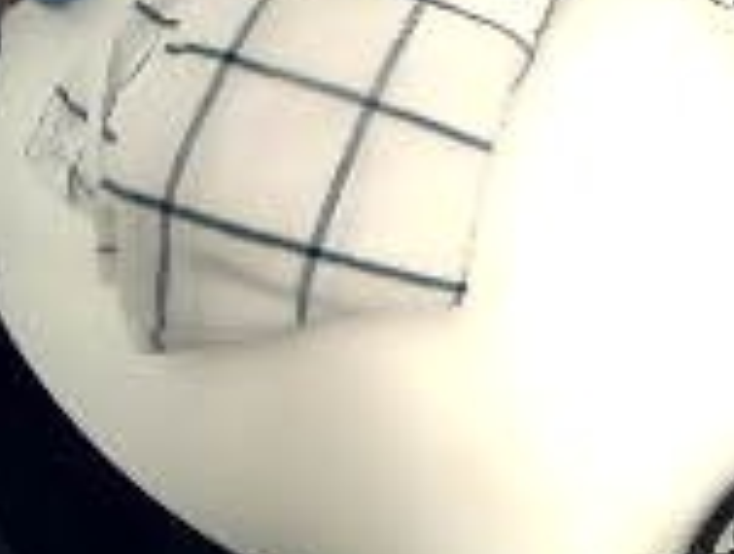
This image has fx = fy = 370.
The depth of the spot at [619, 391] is 15.9 cm.
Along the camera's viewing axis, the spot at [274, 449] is 15.7 cm out.
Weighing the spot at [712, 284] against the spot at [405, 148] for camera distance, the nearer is the spot at [405, 148].
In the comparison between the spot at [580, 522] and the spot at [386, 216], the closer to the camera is the spot at [386, 216].
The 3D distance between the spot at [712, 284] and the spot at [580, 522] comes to 16.8 cm.
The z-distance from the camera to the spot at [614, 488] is 16.4 cm.
